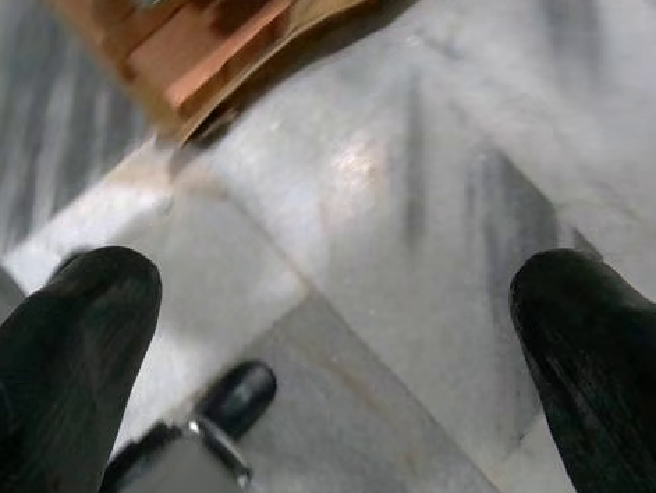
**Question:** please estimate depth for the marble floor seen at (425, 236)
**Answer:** The marble floor seen at (425, 236) has a depth from the camera of 72.1 centimetres.

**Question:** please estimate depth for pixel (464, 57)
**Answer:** Pixel (464, 57) has a depth from the camera of 76.0 centimetres.

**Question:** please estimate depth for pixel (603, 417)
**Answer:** Pixel (603, 417) has a depth from the camera of 7.7 centimetres.

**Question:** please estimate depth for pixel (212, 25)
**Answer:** Pixel (212, 25) has a depth from the camera of 65.5 centimetres.

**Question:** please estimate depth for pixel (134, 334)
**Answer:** Pixel (134, 334) has a depth from the camera of 9.3 centimetres.

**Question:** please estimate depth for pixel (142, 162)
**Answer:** Pixel (142, 162) has a depth from the camera of 69.1 centimetres.

